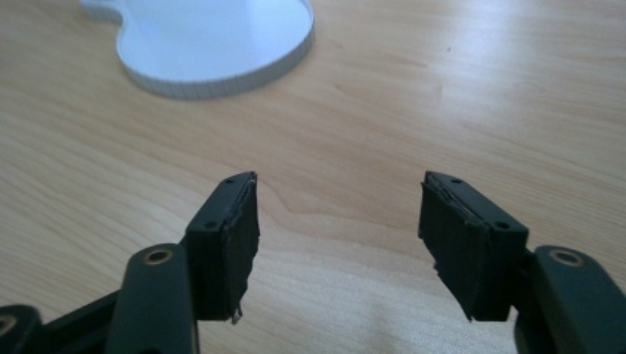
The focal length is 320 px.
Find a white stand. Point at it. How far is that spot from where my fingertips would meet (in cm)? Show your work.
Where the fingertips would meet: at (337, 195), depth ≈ 11.2 cm
White stand: at (214, 44), depth ≈ 25.9 cm
Ahead = object depth - fingertip depth = 25.9 - 11.2 = 14.7 cm
Right of the fingertips ≈ -8.8 cm
Down from the fingertips ≈ -11.3 cm
Straight-line distance = sqrt(ahead^2 + right^2 + down^2) = sqrt(14.7^2 + (-8.8)^2 + (-11.3)^2) = 20.5 cm
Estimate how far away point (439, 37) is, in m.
0.27
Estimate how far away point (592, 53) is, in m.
0.25
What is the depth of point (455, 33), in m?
0.28
